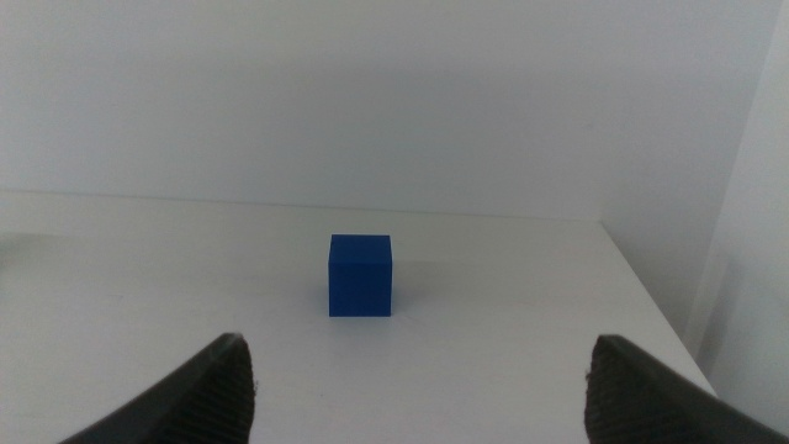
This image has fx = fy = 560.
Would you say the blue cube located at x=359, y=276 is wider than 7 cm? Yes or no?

no

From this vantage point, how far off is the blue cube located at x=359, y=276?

0.435 m

